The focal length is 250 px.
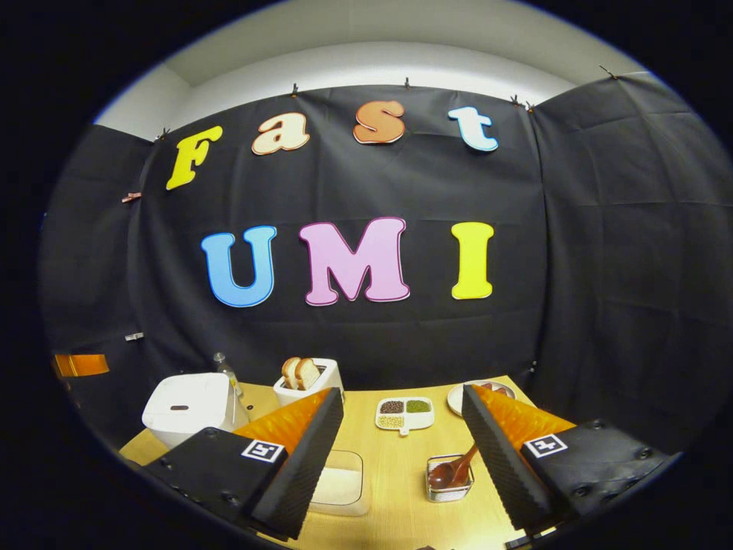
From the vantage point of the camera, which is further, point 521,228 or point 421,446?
point 521,228

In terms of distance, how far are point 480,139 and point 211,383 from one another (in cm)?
130.3

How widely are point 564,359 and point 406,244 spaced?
0.82 meters

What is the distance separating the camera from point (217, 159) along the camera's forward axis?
2.528 feet

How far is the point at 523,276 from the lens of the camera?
81.1cm

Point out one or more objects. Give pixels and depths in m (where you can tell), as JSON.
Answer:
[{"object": "small clear chopstick holder", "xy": [450, 492]}, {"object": "plate", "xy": [456, 396]}, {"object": "clear bottle", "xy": [221, 367]}, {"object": "cooker", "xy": [188, 405]}, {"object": "white toaster", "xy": [330, 375], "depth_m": 0.608}]

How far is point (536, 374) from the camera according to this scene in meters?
0.81

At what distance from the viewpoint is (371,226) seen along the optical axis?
2.626ft

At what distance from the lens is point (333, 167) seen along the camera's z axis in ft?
2.58

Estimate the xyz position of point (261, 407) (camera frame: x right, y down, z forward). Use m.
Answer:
(-0.355, 0.469, 0.623)

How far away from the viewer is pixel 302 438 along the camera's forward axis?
0.260ft

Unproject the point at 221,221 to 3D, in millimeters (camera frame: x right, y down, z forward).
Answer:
(-557, -231, 792)

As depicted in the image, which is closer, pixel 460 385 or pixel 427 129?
pixel 460 385

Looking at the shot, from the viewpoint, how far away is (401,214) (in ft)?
2.62

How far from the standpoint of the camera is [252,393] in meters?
0.70

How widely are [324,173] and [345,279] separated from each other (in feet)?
1.40

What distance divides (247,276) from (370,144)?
695 mm
